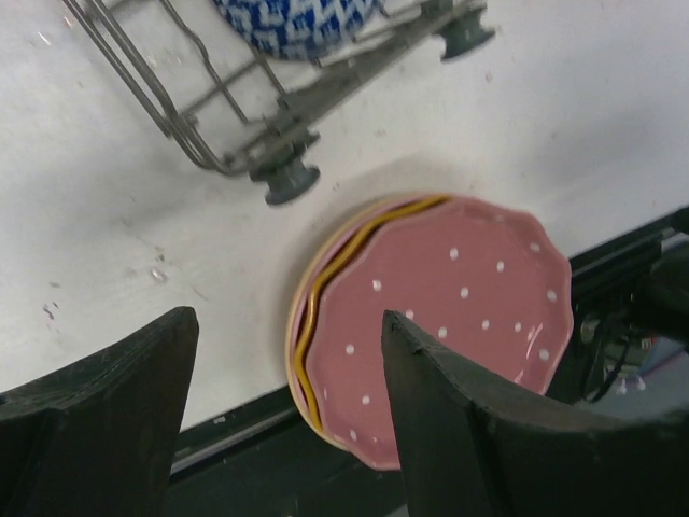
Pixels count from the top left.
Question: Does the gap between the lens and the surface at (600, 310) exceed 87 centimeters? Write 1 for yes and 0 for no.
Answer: 0

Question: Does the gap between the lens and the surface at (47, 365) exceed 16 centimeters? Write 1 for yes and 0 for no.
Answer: 1

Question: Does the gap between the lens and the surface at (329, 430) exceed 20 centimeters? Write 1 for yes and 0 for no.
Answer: 1

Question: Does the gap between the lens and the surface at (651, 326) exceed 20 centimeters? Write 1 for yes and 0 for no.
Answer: 1

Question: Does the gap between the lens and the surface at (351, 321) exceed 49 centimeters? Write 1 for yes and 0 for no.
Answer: 0

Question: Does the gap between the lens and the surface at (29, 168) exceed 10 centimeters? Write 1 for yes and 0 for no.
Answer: 1

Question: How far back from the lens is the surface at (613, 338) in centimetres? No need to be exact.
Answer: Close to 51 centimeters.

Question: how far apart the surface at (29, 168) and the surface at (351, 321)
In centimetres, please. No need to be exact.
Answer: The distance is about 20 centimeters.

